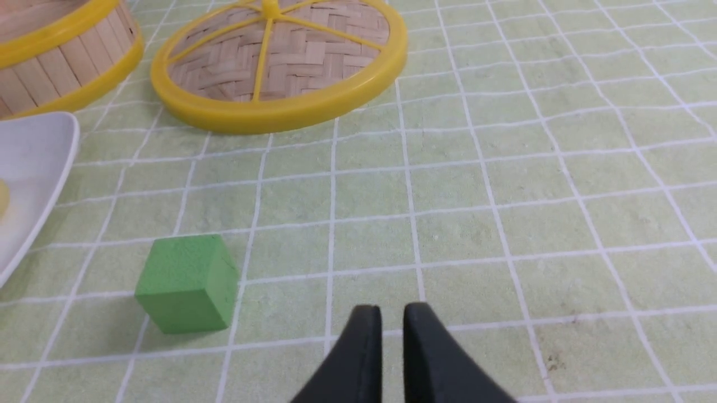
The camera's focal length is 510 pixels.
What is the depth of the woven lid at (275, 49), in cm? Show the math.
Actual span: about 18.5 cm
Edge pixels: (169, 54), (382, 46)
Span in pixels = sqrt((382 - 169)^2 + (54 - 46)^2) = 213 px
Distance from the camera = focal length * actual span / span in pixels = 510 * 18.5 / 213 = 44.3 cm
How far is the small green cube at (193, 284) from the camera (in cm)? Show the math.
Actual span: about 5.1 cm
Edge pixels: (135, 288), (238, 281)
Span in pixels = sqrt((238 - 135)^2 + (288 - 281)^2) = 103 px
Distance from the camera = focal length * actual span / span in pixels = 510 * 5.1 / 103 = 25.3 cm
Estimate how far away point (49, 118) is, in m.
0.378
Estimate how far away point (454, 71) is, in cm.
41.1
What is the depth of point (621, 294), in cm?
24.9
